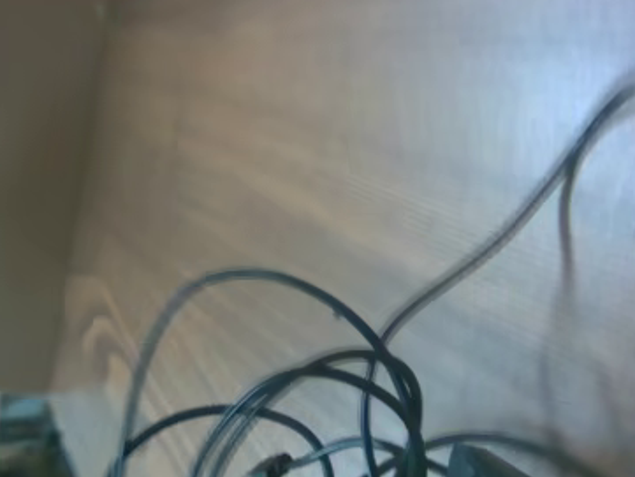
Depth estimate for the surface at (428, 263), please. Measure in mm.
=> That's 257 mm.
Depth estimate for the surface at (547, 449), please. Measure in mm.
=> That's 210 mm.
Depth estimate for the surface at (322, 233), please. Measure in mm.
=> That's 313 mm.
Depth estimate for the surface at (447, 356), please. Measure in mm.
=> That's 246 mm.
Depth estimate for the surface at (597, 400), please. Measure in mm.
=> That's 199 mm.
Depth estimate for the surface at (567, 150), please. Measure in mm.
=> That's 215 mm.
